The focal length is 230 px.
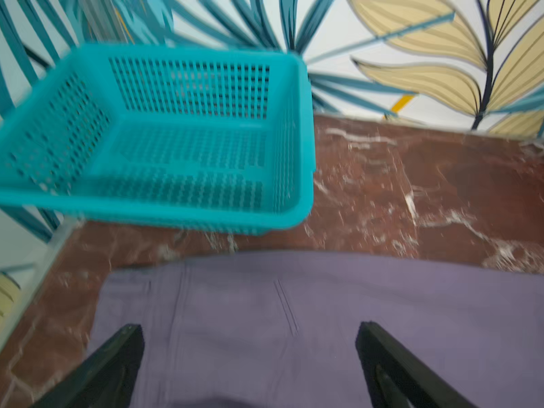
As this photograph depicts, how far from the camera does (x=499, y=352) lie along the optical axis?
0.885ft

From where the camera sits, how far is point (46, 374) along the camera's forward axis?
0.217m

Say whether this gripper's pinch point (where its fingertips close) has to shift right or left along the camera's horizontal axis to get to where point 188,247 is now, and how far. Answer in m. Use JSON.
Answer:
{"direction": "left", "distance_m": 0.103}

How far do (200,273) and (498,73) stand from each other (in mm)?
539

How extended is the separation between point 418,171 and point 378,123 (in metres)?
0.108

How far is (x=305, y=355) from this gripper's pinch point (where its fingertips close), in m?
0.191

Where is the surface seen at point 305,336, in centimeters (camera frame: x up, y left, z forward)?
(-13.8, -3.5, 25.9)

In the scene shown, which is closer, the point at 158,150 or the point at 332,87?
the point at 158,150

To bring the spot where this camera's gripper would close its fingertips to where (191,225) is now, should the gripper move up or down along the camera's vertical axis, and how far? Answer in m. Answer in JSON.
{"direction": "up", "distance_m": 0.022}

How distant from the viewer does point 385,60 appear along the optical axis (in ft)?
1.301

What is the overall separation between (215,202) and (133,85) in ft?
0.833

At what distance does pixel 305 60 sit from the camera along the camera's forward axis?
405 millimetres

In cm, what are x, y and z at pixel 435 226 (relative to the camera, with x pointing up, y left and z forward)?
(-2.9, -22.3, 34.1)

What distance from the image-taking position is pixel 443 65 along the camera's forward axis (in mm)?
397

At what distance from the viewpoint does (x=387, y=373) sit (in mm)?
81

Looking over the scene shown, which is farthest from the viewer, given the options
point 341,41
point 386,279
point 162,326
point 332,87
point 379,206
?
point 332,87

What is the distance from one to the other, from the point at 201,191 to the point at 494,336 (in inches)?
15.26

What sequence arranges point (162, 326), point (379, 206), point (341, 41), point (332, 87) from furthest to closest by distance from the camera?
point (332, 87)
point (341, 41)
point (379, 206)
point (162, 326)

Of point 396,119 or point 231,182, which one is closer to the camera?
point 231,182

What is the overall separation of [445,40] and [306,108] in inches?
10.07

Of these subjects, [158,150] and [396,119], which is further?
[396,119]

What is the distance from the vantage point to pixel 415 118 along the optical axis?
0.462 meters

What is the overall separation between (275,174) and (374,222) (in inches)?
6.00

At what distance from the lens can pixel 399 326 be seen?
273 mm

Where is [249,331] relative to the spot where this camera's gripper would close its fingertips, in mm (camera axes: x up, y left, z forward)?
(-84, 16, 161)

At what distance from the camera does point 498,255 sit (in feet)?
1.074

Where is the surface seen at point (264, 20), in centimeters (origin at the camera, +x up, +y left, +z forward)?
(27.8, 1.4, 36.9)
